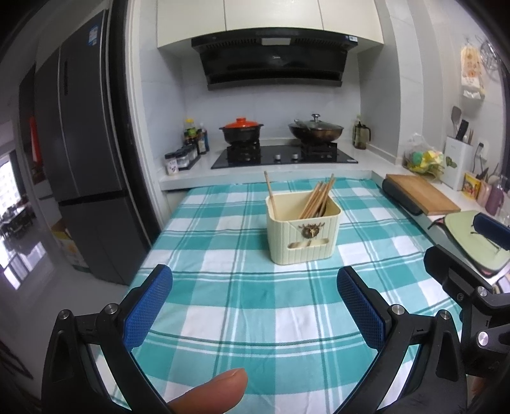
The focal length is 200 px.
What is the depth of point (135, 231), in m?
0.928
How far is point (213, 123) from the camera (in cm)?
123.9
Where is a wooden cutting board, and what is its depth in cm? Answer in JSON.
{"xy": [417, 190], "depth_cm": 53.5}
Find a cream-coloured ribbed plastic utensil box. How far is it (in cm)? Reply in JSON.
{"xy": [309, 239], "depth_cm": 40.2}
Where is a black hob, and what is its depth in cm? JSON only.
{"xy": [248, 154], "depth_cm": 102.2}
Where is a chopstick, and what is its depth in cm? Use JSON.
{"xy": [271, 197], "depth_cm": 47.4}
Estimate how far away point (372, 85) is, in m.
0.889
